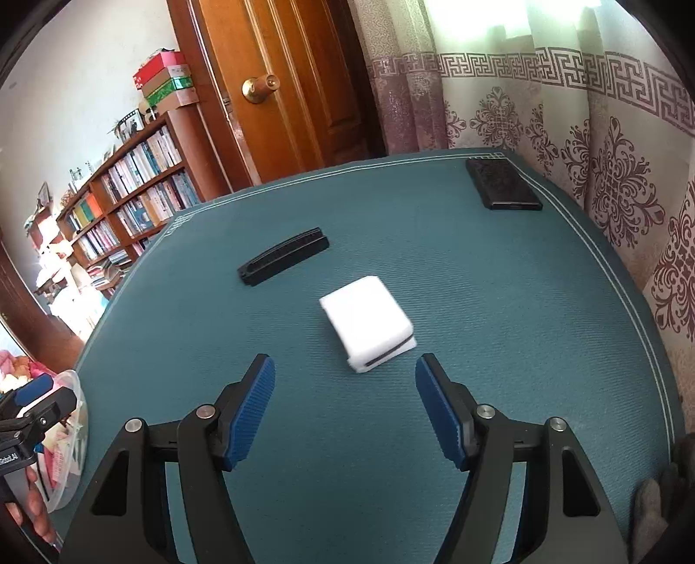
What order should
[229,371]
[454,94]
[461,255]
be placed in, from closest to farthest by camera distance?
[229,371] < [461,255] < [454,94]

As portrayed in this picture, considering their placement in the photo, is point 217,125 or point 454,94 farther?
point 217,125

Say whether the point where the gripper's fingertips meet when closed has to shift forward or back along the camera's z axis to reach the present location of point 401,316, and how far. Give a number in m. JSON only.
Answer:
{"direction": "forward", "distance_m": 0.037}

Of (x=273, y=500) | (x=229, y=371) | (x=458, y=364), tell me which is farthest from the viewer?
(x=229, y=371)

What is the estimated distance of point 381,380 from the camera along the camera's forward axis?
0.550ft

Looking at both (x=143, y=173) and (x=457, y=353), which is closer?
(x=457, y=353)

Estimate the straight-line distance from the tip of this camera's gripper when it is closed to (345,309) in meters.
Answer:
0.06

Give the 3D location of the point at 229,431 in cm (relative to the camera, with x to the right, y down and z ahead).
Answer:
(-3.4, 4.2, 6.5)

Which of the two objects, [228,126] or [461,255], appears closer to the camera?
[461,255]

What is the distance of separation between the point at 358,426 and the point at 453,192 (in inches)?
11.84

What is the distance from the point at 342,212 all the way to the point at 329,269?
0.11 m

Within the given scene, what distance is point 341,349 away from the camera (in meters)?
0.19

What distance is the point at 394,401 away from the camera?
0.15 m

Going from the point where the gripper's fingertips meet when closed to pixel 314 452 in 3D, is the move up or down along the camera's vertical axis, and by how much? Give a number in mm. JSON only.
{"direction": "down", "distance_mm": 64}

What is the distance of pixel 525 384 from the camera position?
13.3 cm

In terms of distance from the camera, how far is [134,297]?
34.5 cm

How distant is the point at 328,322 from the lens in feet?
0.70

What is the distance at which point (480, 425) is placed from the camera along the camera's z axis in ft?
0.22

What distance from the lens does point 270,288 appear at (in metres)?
0.26

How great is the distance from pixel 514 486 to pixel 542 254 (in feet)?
0.67

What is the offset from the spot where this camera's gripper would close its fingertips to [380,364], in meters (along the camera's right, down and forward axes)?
(0.024, 0.015, 0.047)

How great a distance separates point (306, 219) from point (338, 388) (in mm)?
244

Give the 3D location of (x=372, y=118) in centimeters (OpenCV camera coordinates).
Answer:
(10.5, -61.9, 81.2)

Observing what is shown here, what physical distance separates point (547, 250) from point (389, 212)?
18.7 centimetres

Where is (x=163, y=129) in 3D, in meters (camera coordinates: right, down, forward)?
(-0.843, -0.750, 0.864)

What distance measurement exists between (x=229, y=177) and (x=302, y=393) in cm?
133.6

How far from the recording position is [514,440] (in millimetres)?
60
